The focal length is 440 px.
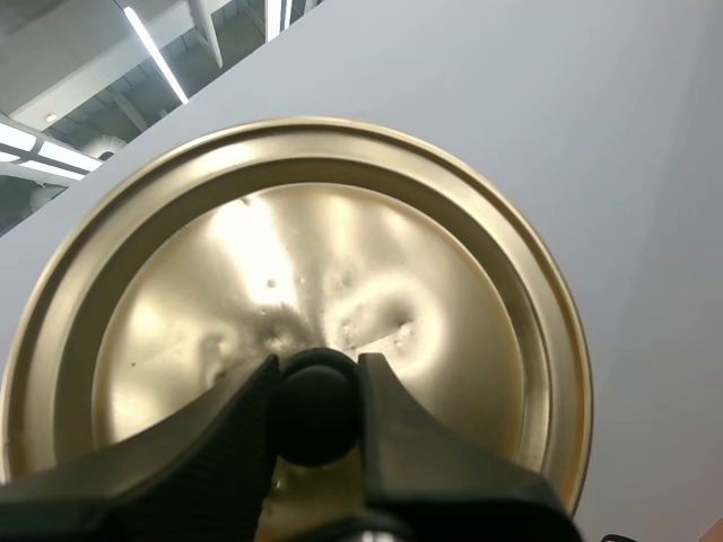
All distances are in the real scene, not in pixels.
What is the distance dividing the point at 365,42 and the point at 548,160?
0.733ft

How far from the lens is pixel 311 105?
400 millimetres

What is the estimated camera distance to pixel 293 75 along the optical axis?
0.39m

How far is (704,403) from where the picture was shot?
55.6 centimetres

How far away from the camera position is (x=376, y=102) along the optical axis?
0.41 metres

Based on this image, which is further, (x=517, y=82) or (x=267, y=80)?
(x=517, y=82)

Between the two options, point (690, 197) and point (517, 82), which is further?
point (690, 197)

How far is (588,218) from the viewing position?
48.3 centimetres

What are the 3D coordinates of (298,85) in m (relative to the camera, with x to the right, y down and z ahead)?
(-0.064, -0.167, 0.395)

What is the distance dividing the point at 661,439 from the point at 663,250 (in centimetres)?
24.1

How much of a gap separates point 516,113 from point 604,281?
216 millimetres

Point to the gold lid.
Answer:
[339, 248]

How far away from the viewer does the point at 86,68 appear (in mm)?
1694

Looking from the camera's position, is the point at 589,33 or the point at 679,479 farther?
the point at 679,479

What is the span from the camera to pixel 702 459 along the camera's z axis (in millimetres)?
566

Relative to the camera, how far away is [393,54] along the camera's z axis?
412mm

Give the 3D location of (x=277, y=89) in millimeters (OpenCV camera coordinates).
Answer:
(-82, -161, 391)

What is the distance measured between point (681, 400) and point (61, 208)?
0.71m
